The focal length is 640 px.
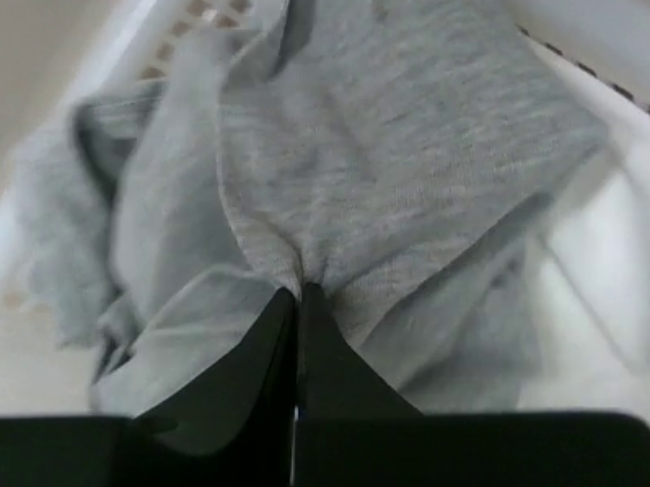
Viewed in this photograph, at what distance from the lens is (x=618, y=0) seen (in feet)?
0.485

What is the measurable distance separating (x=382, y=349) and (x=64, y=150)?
0.136 metres

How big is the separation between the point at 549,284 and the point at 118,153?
0.150 m

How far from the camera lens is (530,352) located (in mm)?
168

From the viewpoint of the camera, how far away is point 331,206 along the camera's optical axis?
0.500 ft

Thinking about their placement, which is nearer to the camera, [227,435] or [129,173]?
[227,435]

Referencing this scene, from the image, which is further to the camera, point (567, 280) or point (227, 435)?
point (567, 280)

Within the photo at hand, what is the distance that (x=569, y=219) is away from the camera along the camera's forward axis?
0.527 feet

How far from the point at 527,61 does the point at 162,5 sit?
142 mm

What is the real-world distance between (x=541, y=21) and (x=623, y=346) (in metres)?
0.086

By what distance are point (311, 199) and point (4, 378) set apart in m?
0.183

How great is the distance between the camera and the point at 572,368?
6.66 inches

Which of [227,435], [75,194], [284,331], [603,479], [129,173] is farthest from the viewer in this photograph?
[75,194]

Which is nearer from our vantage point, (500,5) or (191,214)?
(500,5)

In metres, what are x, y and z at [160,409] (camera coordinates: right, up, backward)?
(-0.021, -0.021, -0.082)

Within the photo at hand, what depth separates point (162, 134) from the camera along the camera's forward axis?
194mm

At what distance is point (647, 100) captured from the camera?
0.500 feet

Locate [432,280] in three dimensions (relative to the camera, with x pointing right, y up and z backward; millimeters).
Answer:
(26, -9, -154)

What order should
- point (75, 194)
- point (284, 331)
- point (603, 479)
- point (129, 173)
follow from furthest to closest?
point (75, 194) → point (129, 173) → point (284, 331) → point (603, 479)

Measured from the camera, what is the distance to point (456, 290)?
0.515 feet

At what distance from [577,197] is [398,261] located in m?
0.050

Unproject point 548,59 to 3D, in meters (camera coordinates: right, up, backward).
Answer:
(0.056, 0.046, -0.159)

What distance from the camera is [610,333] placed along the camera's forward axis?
0.163m
